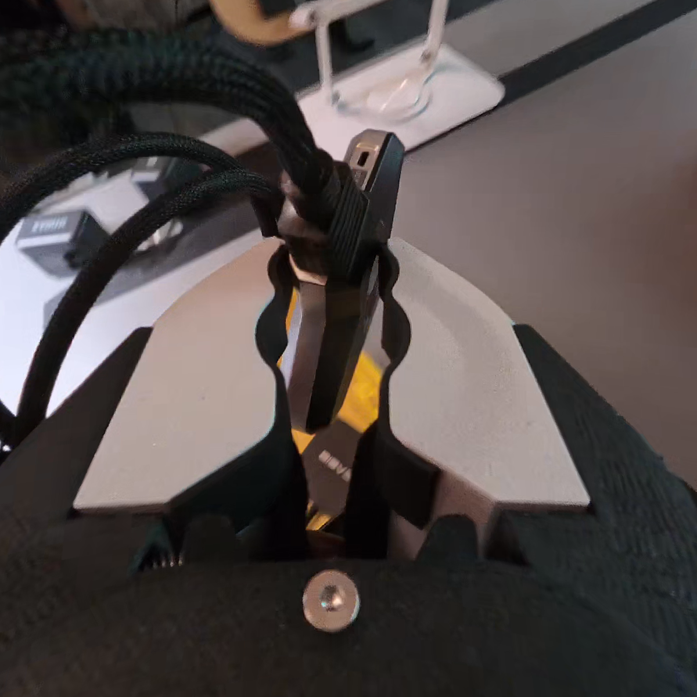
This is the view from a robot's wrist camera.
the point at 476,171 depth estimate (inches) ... 19
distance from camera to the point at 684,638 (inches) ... 2
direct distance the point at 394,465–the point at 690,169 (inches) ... 21
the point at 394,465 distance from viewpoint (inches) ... 3
